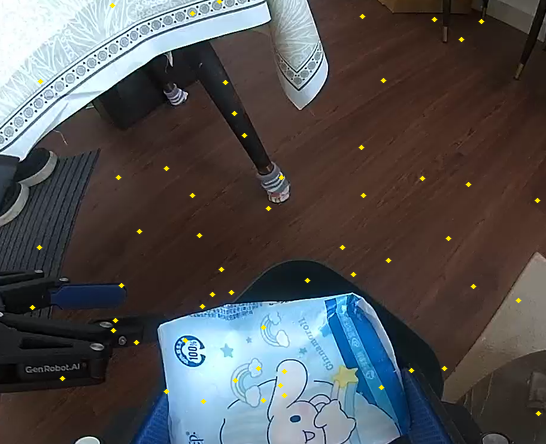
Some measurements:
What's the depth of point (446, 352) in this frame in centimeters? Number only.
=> 55.0
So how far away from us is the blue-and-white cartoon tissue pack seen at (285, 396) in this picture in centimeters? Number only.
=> 10.0
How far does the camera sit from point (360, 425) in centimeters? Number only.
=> 9.3
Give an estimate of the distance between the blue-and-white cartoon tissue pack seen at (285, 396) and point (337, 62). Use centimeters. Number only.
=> 114.9
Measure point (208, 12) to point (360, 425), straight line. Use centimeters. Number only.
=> 40.5
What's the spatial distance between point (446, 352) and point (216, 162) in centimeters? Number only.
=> 66.5
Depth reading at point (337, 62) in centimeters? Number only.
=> 108.2
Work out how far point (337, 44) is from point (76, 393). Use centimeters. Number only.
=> 125.8
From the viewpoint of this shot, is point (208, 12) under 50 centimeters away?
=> Yes
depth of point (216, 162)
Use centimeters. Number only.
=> 89.3
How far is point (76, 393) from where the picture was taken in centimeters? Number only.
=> 61.0
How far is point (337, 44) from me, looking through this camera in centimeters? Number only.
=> 115.3
